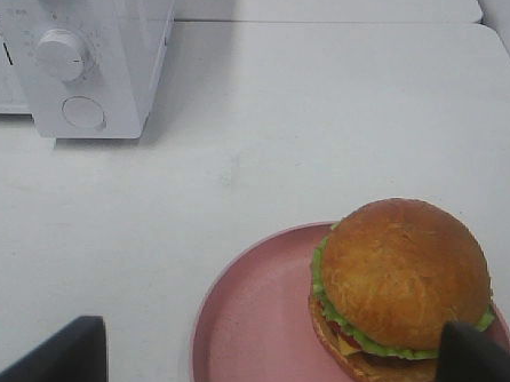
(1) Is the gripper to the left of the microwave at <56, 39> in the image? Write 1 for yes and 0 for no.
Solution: 0
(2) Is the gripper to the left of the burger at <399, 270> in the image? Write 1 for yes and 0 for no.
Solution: 1
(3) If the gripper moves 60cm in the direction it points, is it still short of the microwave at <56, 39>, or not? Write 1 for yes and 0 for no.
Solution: 0
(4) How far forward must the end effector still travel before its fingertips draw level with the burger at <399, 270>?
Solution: 18.4cm.
